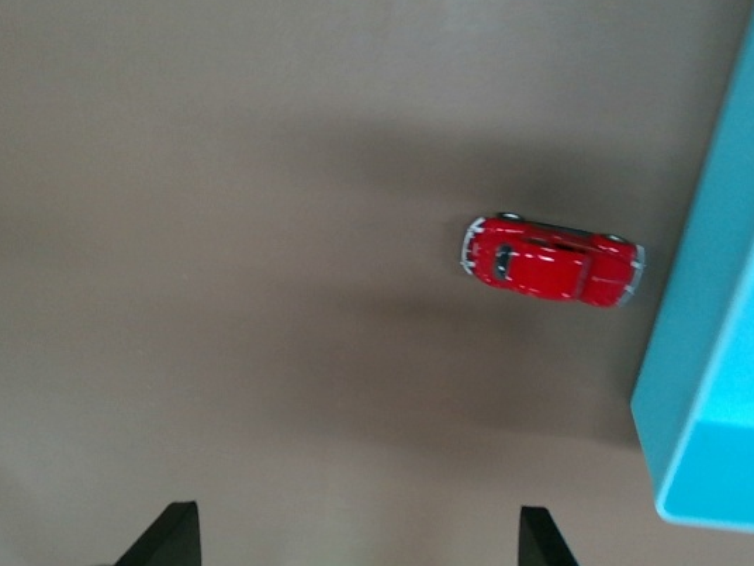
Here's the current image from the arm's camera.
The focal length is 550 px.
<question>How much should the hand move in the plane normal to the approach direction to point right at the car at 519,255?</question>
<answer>right 8.4 cm; up 8.0 cm</answer>
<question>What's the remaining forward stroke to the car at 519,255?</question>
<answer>17.3 cm</answer>
